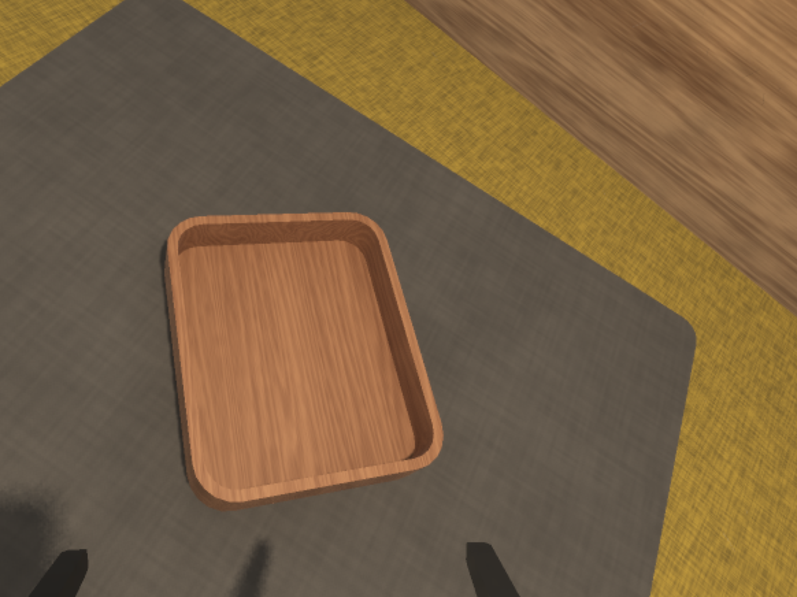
On which side, left or right, of the fingers is the spot at (x=463, y=200)? Answer: right
Depth reading at the tray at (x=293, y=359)? Answer: ~38.8 cm
How far forward along the gripper's axis does the spot at (x=463, y=200) sit relative to the gripper's fingertips? Answer: ~37.0 cm
Figure out if the end effector must move up or down in its own image frame to point at the spot at (x=463, y=200). Answer: up
